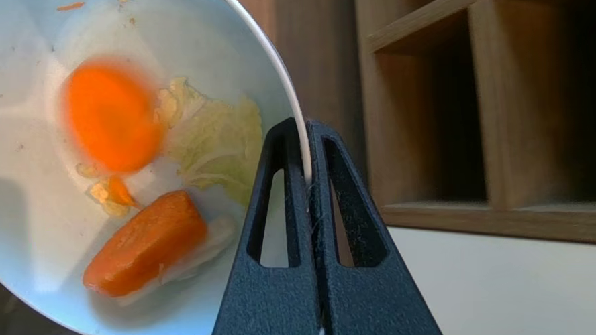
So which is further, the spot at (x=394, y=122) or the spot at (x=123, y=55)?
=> the spot at (x=394, y=122)
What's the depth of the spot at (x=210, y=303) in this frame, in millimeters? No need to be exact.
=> approx. 132 millimetres
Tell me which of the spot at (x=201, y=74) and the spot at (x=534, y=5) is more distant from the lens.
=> the spot at (x=534, y=5)
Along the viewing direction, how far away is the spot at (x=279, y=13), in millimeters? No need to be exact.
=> approx. 578 millimetres
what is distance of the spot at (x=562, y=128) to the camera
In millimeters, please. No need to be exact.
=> approx. 364 millimetres
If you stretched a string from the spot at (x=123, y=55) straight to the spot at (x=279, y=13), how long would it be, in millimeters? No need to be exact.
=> approx. 470 millimetres
